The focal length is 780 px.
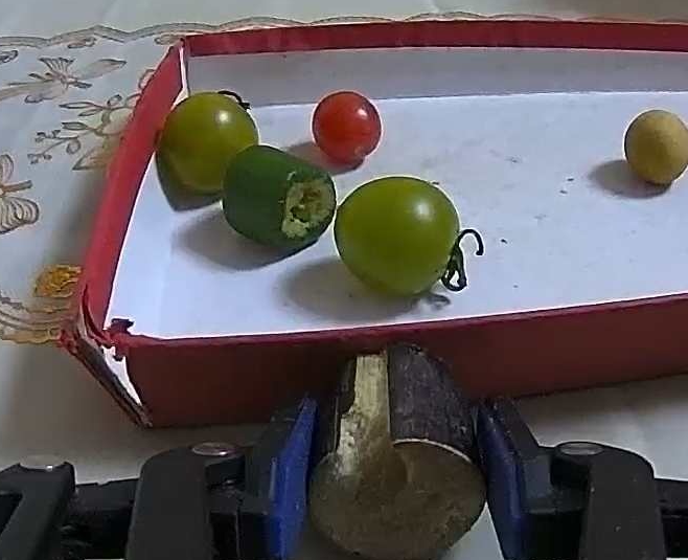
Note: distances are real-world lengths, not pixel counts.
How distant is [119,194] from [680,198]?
0.194 metres

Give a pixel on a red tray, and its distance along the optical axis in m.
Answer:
(612, 355), 0.180 m

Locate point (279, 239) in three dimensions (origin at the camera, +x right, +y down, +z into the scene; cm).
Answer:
(-1.9, -1.2, 23.7)

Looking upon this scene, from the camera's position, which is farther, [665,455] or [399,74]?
[399,74]

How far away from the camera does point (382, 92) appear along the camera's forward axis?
332 mm

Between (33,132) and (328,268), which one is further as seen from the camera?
(33,132)

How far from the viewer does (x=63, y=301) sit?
227 mm

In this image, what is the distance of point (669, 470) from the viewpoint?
0.558 ft

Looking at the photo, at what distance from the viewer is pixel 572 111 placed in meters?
0.327

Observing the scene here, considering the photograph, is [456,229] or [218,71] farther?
[218,71]

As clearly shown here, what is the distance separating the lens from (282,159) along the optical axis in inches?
9.40

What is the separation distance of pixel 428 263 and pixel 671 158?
11.5 cm

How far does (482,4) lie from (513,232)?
264 millimetres

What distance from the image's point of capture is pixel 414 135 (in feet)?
1.018

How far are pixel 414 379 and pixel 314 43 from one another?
212mm

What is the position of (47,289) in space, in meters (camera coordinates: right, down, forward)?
(-0.092, 0.004, 0.232)

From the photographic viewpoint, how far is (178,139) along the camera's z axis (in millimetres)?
258

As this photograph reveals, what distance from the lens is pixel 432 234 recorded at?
21.3 cm
